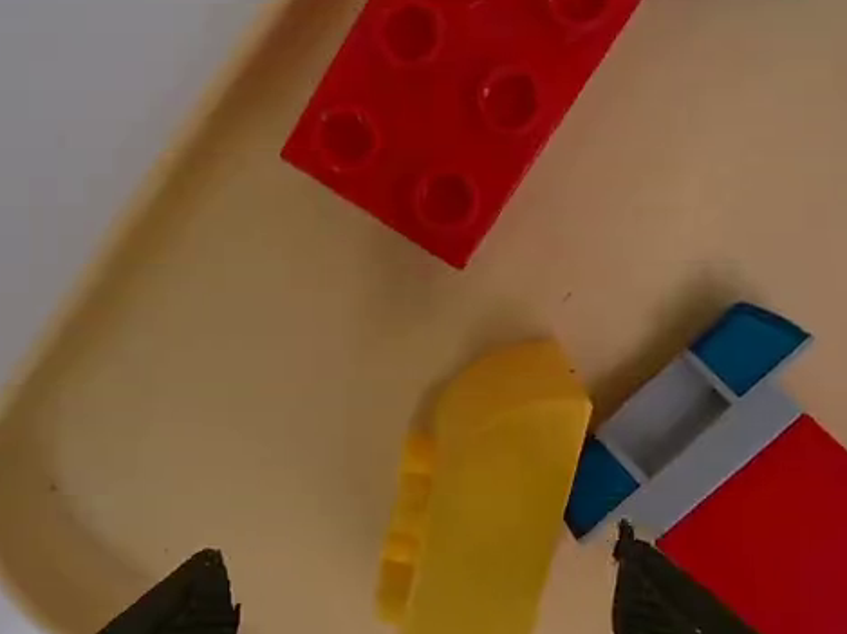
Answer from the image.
In the wrist camera view, aligning the jaws with the small yellow curved plastic block @ [474, 533] takes a move of 0.7cm right and 0.0cm up.
Counting only the direction the gripper points, the small yellow curved plastic block @ [474, 533] is ahead of the jaw tips by 1.0cm.
